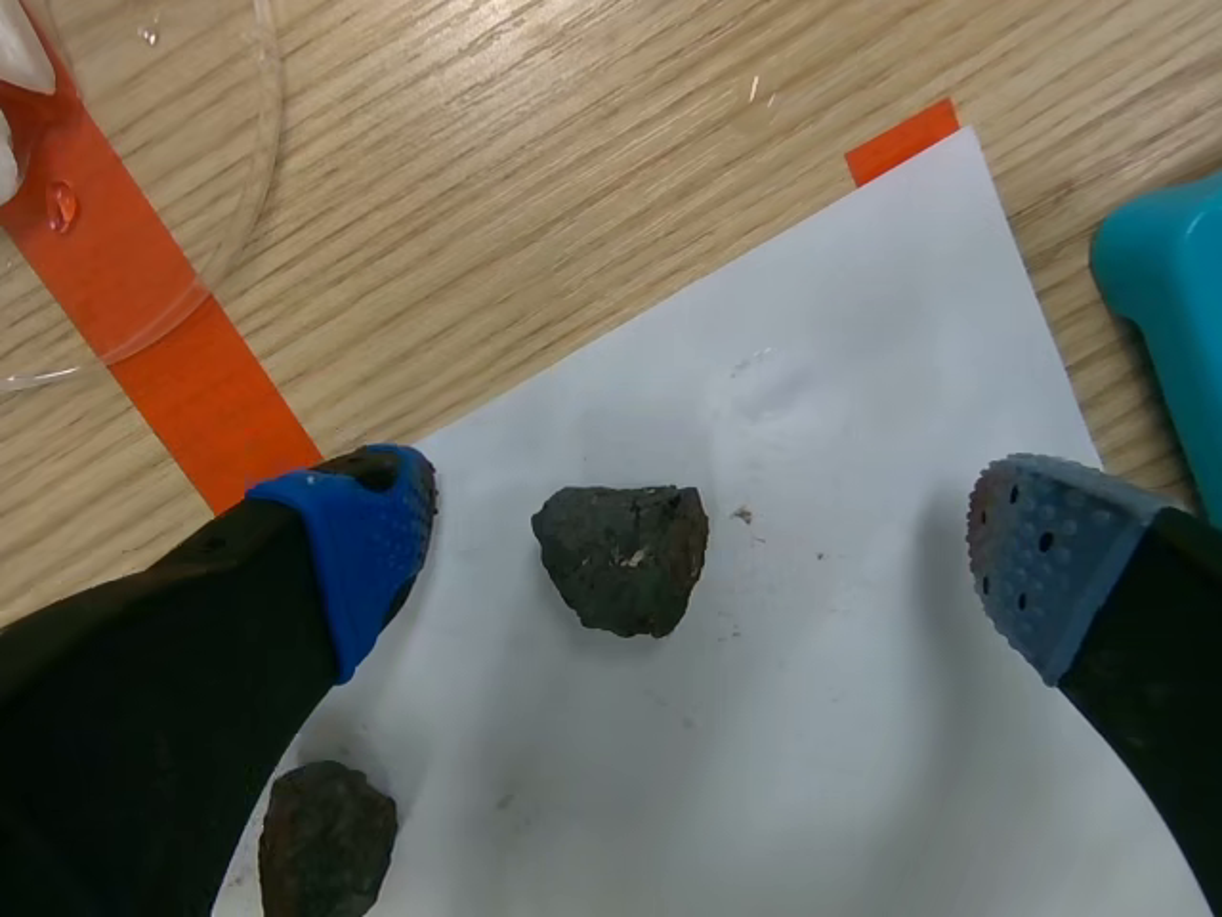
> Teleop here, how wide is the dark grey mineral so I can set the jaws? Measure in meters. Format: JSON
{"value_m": 0.025}
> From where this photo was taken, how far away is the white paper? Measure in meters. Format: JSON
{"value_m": 0.124}
